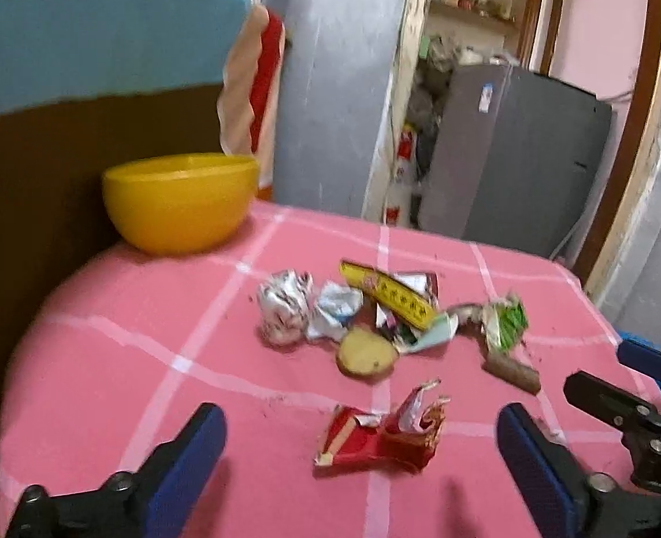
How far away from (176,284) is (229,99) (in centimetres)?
29.3

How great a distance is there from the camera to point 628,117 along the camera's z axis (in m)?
0.685

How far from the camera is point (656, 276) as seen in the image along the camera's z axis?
69.0 centimetres

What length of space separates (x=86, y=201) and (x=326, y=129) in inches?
21.70

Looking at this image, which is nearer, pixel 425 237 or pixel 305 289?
pixel 305 289

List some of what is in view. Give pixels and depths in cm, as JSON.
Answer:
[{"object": "pink worktop", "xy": [240, 526], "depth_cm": 10.5}, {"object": "red wrapper", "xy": [385, 433], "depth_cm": 13.2}, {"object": "yellow bowl", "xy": [180, 200], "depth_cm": 22.5}]

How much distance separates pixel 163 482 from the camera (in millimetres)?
66

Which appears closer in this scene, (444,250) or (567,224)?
(444,250)

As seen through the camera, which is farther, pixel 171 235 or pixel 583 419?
pixel 171 235

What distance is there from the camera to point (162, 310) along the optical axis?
0.193 meters

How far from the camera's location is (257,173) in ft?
0.908

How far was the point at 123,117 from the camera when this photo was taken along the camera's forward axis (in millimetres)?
223

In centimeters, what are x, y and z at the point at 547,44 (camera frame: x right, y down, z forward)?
(110.2, -125.0, 134.8)

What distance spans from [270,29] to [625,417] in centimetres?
54.8

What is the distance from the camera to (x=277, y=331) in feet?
0.630

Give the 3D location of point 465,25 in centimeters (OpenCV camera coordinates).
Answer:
(71.7, -140.7, 155.7)

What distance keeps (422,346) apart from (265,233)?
0.174 m

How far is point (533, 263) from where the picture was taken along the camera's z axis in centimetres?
36.3
